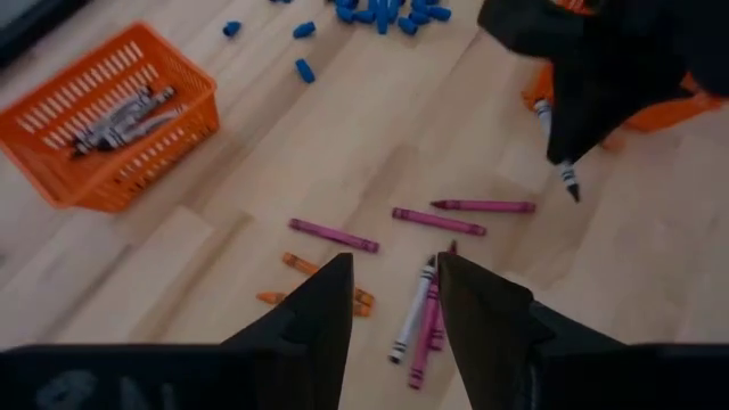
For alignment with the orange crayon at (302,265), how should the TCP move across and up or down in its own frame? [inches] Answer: Left 2.5 in, down 3.7 in.
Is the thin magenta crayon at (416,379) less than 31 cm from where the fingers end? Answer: Yes.
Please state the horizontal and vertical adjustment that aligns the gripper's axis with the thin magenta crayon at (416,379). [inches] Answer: Right 1.0 in, down 6.3 in.
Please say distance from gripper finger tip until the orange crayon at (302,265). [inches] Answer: 8.2 in.
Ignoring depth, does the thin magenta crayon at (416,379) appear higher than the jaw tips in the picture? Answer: No.
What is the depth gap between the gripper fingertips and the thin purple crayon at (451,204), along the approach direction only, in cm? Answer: 21.3 cm.
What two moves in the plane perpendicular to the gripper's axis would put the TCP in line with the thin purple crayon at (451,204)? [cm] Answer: Right 6.4 cm, down 5.3 cm.
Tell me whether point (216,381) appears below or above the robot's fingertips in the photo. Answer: Below.
